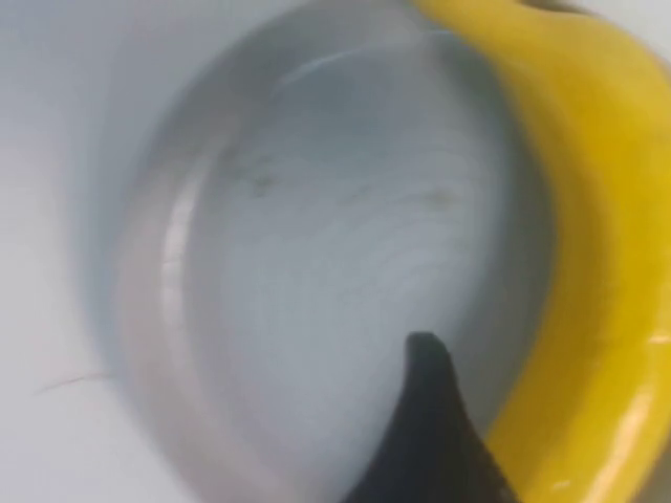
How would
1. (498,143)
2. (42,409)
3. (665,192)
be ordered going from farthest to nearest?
(42,409)
(498,143)
(665,192)

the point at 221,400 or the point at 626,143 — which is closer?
the point at 626,143

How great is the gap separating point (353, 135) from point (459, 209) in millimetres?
39

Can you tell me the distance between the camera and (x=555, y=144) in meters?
0.18

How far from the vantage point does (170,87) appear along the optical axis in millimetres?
192

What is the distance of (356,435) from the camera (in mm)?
208

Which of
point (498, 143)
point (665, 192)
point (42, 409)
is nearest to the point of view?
point (665, 192)

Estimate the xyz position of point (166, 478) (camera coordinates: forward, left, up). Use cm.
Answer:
(21.5, 5.6, -7.2)

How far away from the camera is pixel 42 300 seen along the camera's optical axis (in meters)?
0.20

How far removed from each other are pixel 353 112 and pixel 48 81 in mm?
92

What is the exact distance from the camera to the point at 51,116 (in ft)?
0.64

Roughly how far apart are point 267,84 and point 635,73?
0.331 ft

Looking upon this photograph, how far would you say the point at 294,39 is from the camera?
0.619ft

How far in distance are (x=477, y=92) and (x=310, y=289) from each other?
0.08 meters

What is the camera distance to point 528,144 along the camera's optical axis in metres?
0.19

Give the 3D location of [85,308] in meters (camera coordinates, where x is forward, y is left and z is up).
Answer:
(0.205, 0.080, -0.014)

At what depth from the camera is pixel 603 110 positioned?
164mm

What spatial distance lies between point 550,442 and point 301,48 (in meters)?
0.13

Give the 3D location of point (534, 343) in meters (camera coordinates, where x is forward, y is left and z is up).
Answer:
(0.201, -0.063, -0.025)

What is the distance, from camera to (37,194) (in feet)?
0.65

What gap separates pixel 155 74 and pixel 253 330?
83mm

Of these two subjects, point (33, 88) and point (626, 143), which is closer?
point (626, 143)

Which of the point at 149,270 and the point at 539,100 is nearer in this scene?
the point at 539,100
